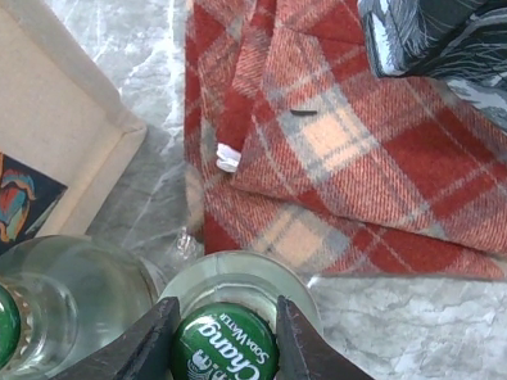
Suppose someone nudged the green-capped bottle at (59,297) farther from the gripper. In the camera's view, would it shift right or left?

left

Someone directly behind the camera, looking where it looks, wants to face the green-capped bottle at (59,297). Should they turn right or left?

left

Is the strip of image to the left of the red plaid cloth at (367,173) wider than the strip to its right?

yes

